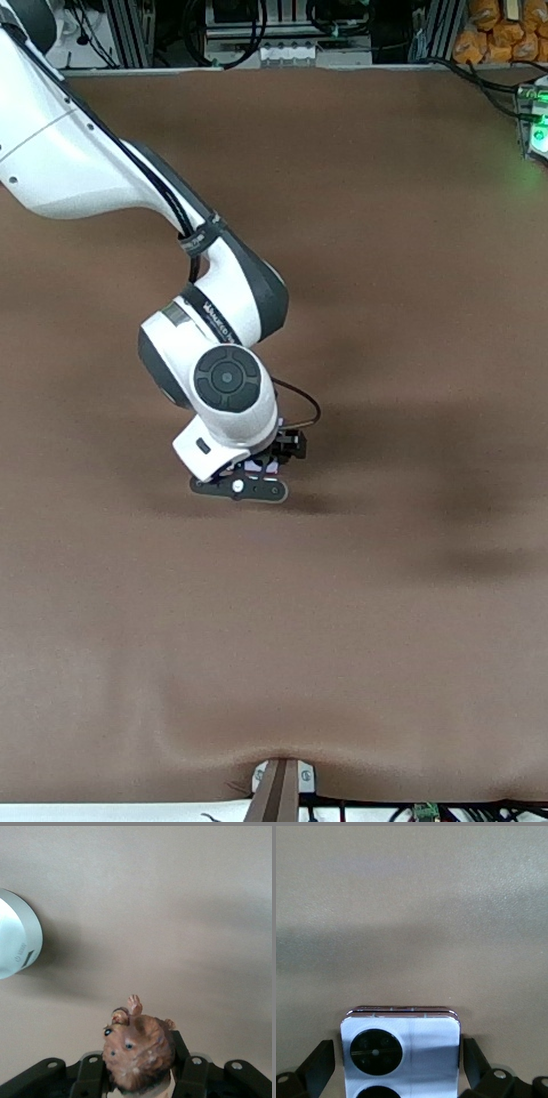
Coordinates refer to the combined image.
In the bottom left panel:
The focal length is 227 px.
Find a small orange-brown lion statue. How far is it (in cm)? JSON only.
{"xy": [138, 1048], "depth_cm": 10.1}
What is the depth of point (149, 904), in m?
0.296
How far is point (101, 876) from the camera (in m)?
0.286
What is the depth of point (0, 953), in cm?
28.7
